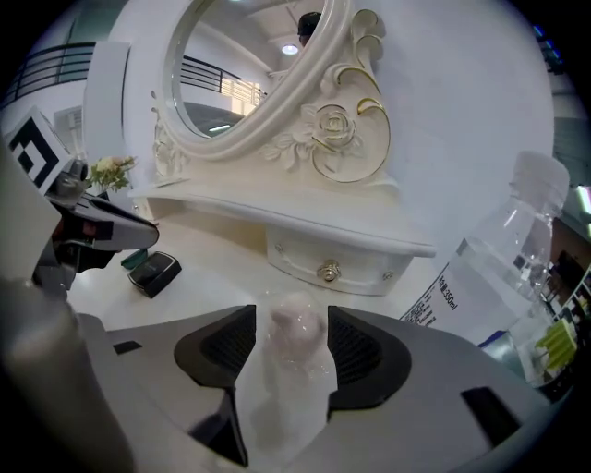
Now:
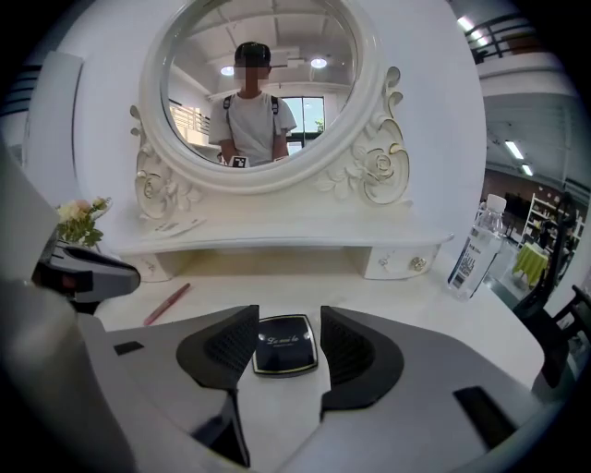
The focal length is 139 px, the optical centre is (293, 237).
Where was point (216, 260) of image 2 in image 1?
[190, 213]
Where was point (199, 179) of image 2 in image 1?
[184, 147]
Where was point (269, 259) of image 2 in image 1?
[220, 220]
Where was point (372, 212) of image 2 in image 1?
[326, 190]
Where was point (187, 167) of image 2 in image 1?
[178, 137]
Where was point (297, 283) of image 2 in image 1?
[215, 242]
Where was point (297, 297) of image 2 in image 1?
[202, 251]
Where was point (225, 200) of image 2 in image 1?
[200, 164]
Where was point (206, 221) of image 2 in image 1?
[187, 180]
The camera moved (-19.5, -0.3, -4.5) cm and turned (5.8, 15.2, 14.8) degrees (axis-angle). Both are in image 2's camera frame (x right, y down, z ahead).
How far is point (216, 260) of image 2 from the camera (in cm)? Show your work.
Match in image 1: (190, 213)
Lens distortion: too large to triangulate
Depth: about 29.9 cm
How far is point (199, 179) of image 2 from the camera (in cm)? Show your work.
Match in image 1: (184, 147)
Lens distortion: too large to triangulate
Depth: about 23.7 cm
